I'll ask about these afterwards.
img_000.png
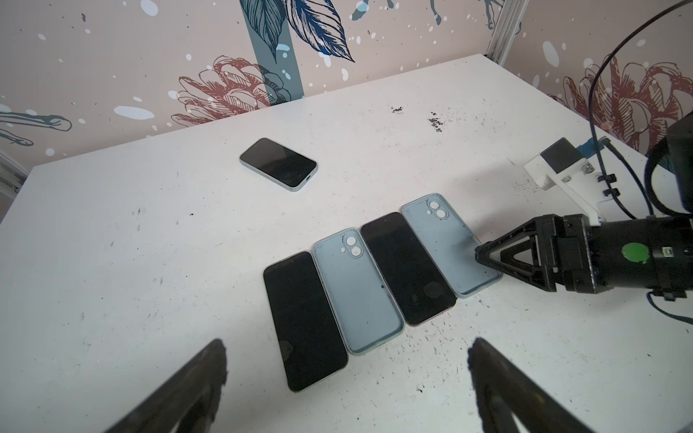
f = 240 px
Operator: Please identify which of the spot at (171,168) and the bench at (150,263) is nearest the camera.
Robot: Between the spot at (171,168) and the bench at (150,263), the one that comes first in depth is the bench at (150,263).
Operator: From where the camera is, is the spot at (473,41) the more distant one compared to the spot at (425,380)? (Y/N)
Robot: Y
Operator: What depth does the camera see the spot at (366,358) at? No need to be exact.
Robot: The spot at (366,358) appears at a camera distance of 279 mm.
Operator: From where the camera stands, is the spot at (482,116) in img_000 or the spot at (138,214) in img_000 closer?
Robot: From the camera's viewpoint, the closer of the spot at (482,116) in img_000 and the spot at (138,214) in img_000 is the spot at (138,214) in img_000.
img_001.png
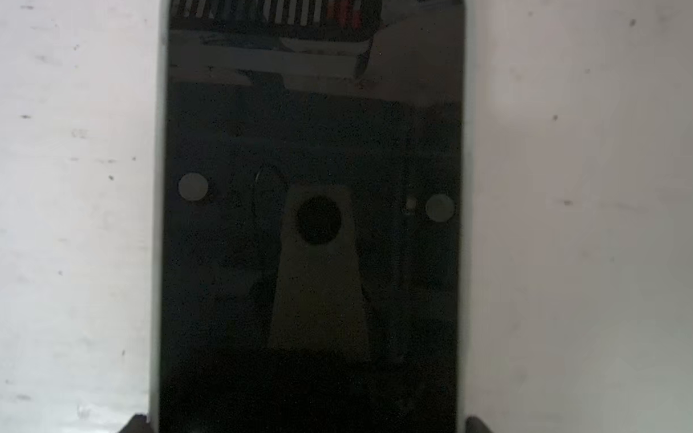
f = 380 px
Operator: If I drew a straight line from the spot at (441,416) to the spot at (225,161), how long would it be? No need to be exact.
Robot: Measured in 3D, the distance from the spot at (441,416) to the spot at (225,161) is 77 mm.
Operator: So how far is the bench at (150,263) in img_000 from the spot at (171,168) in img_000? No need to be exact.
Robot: Going straight from the bench at (150,263) in img_000 to the spot at (171,168) in img_000 covers 199 mm.
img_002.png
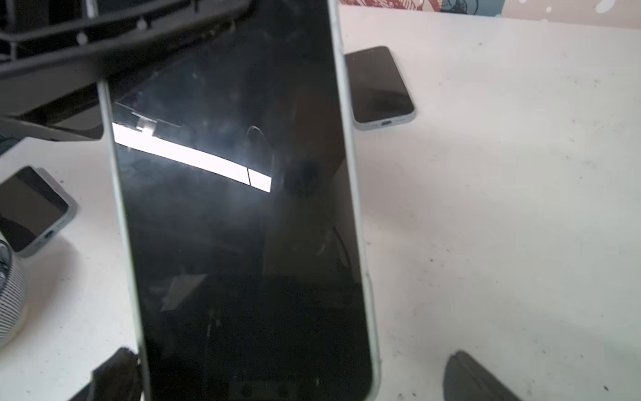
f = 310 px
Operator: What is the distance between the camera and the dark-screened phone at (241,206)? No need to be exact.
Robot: The image puts the dark-screened phone at (241,206) at a depth of 93 mm.
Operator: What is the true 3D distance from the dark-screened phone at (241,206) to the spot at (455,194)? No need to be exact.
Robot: The distance from the dark-screened phone at (241,206) to the spot at (455,194) is 264 mm.
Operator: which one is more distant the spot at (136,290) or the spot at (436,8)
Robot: Of the pair the spot at (136,290) and the spot at (436,8), the one farther out is the spot at (436,8).
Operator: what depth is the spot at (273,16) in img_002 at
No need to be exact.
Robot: The z-distance from the camera to the spot at (273,16) in img_002 is 90 mm.
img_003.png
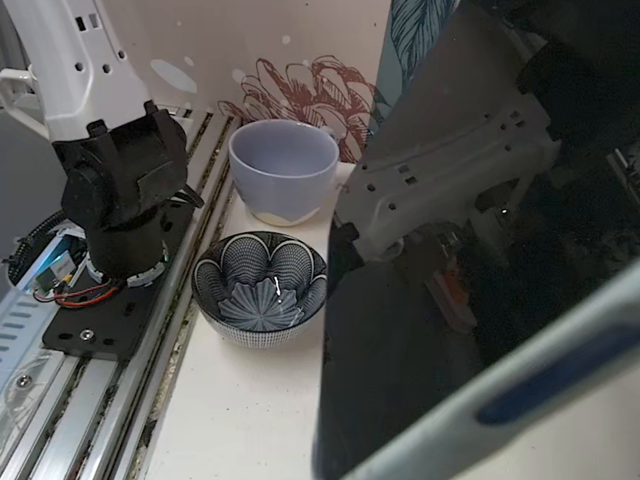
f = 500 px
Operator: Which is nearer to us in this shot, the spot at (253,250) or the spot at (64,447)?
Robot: Comparing how far the spot at (253,250) and the spot at (64,447) are from the camera, the nearer is the spot at (64,447).
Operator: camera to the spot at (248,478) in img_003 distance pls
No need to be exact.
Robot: Measured from the camera, the spot at (248,478) in img_003 is 357 mm away.
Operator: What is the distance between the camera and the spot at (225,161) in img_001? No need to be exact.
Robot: Seen from the camera, the spot at (225,161) in img_001 lies at a depth of 91 mm.
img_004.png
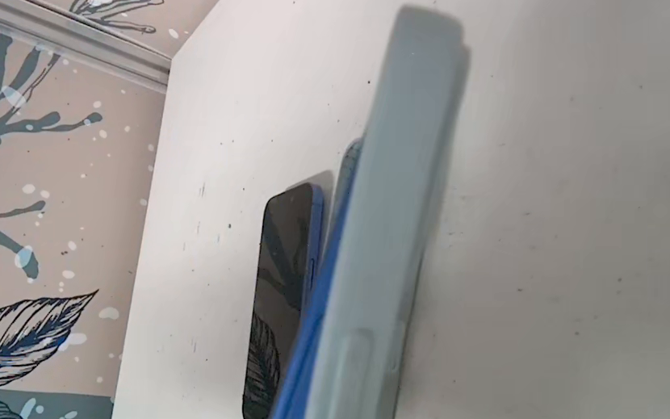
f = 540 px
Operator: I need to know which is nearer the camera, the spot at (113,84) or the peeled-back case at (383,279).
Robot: Comparing the spot at (113,84) and the peeled-back case at (383,279), the smaller distance from the camera belongs to the peeled-back case at (383,279).
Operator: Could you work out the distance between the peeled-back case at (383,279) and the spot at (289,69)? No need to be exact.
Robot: distance from the peeled-back case at (383,279) to the spot at (289,69) is roughly 371 mm
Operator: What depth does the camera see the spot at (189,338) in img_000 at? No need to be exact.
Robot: The camera's distance to the spot at (189,338) in img_000 comes out to 301 mm.
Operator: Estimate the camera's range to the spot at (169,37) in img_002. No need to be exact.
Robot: The depth of the spot at (169,37) in img_002 is 82 mm.
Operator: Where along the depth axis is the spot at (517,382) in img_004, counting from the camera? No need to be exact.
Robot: The camera is separated from the spot at (517,382) in img_004 by 195 mm.
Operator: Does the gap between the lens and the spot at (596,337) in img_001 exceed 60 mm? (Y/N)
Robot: Y
